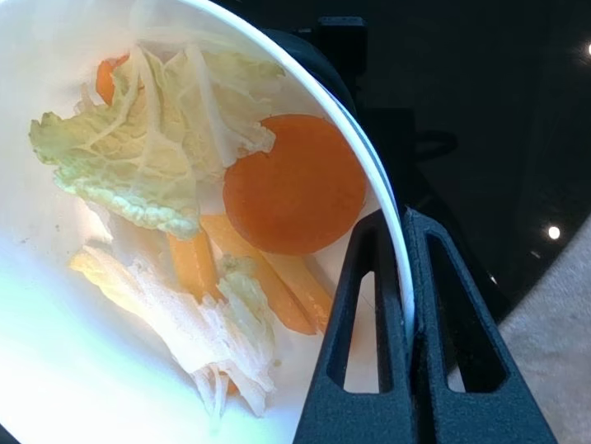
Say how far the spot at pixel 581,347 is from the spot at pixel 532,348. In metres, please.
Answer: 0.07 m
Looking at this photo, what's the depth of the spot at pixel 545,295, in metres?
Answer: 0.70 m
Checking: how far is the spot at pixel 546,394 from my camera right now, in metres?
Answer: 0.75 m
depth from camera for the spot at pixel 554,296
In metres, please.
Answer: 0.70 m
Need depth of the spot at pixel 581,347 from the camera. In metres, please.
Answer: 0.72 m
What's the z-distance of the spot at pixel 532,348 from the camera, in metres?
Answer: 0.73 m
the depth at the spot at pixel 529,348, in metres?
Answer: 0.73 m
